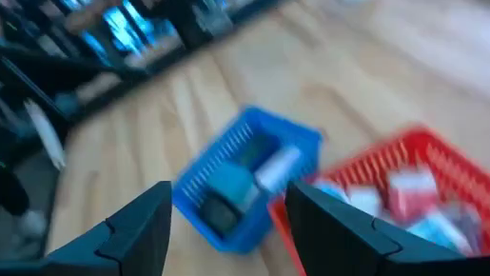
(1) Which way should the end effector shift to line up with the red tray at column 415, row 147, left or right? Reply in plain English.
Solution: Relative to my fingers, the red tray at column 415, row 147 is on my right.
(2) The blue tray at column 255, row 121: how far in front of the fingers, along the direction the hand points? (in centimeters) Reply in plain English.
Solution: Measured along the approach axis, the fingertips are short of the blue tray at column 255, row 121 by 28 centimeters.
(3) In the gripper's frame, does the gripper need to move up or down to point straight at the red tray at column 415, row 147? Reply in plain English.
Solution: In the tool frame, the vertical direction toward the red tray at column 415, row 147 is down.
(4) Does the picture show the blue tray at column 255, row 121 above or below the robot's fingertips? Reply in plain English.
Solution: In the picture, the blue tray at column 255, row 121 is above the robot's fingertips.
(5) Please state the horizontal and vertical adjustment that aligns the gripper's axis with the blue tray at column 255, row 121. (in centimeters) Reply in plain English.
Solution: To line the gripper up with the blue tray at column 255, row 121 in its own frame, it should move 5 centimeters to the right and 5 centimeters down.
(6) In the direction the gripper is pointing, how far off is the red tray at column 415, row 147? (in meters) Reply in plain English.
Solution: Along the tool axis, the red tray at column 415, row 147 sits beyond the tool tip by 0.16 meters.
